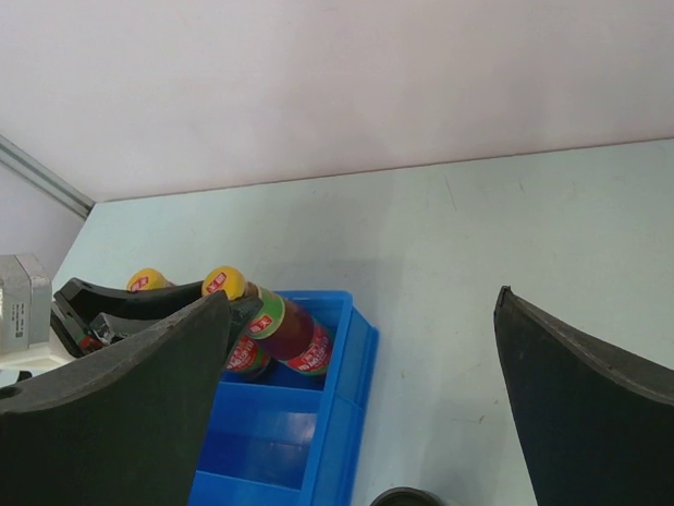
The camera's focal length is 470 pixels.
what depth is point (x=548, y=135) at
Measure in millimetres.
516 millimetres
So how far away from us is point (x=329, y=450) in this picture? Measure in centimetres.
39.4 centimetres
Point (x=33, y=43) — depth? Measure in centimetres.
58.8 centimetres
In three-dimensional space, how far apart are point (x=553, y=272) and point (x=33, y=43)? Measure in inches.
25.9 inches
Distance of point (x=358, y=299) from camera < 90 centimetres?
yes
